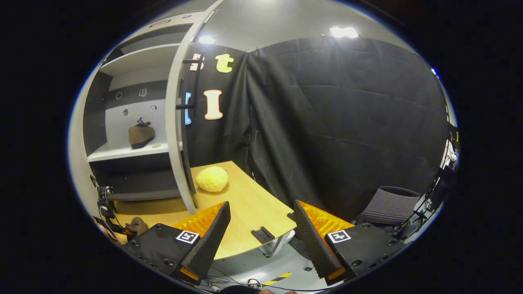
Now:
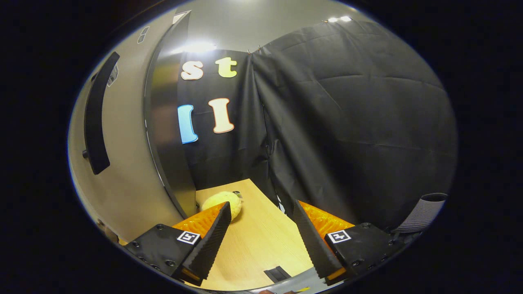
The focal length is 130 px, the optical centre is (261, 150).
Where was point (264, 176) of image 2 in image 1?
[244, 160]
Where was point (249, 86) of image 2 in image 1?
[240, 82]
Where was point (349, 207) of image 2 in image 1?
[315, 191]
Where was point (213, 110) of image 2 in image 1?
[207, 99]
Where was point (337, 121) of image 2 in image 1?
[309, 119]
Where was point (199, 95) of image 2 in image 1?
[197, 85]
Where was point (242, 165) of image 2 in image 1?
[226, 149]
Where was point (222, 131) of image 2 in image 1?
[212, 118]
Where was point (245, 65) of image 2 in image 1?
[240, 63]
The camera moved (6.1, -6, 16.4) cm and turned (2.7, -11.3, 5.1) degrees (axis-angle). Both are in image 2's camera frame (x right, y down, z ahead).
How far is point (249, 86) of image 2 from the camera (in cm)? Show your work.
Match in image 1: (240, 82)
Lens distortion: too large to triangulate
Estimated depth ~ 100.6 cm
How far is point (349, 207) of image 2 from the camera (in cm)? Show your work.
Match in image 1: (315, 191)
Lens distortion: too large to triangulate
Estimated depth ~ 55.1 cm
